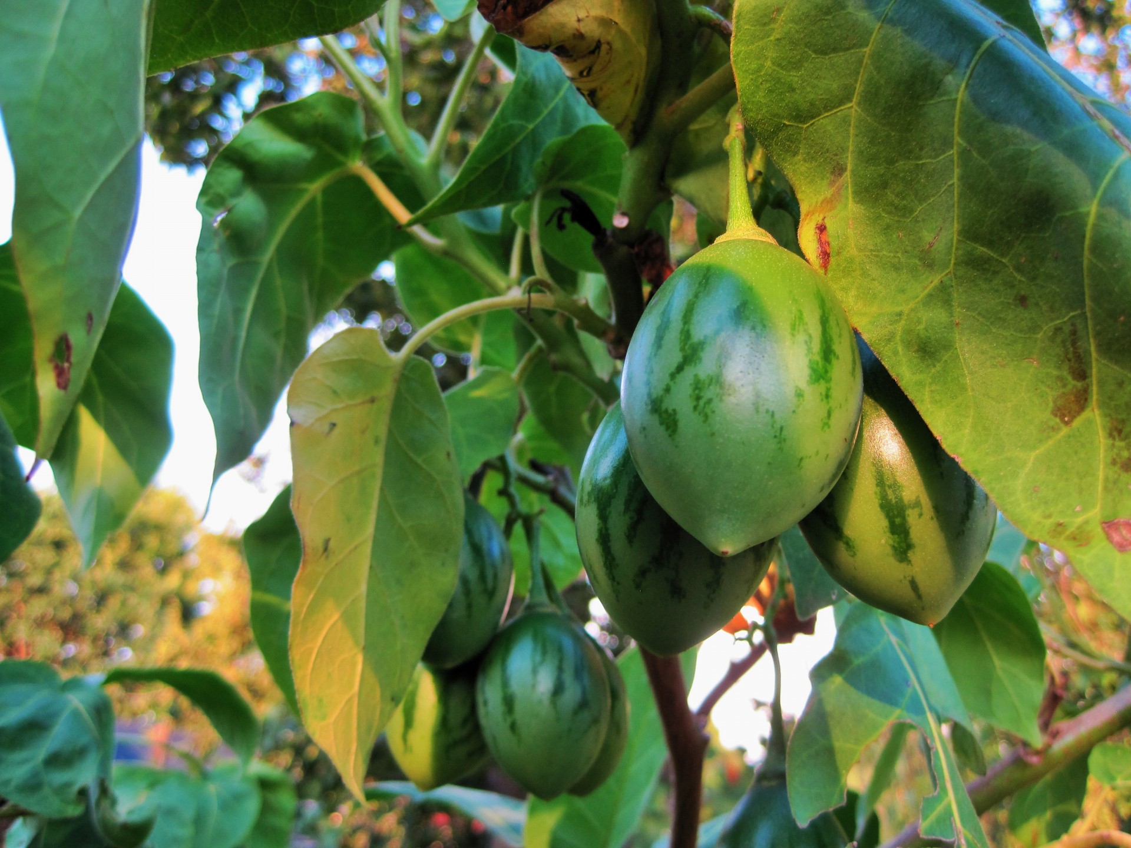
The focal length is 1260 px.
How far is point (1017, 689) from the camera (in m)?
0.408
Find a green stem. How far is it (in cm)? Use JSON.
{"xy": [472, 312], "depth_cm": 34.8}
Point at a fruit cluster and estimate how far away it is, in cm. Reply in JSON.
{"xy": [508, 686], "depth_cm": 36.3}
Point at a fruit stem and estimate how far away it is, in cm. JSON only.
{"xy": [738, 186], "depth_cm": 25.6}
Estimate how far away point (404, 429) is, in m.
0.341
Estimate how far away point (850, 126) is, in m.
0.233
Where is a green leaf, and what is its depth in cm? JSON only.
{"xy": [366, 537], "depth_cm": 32.6}
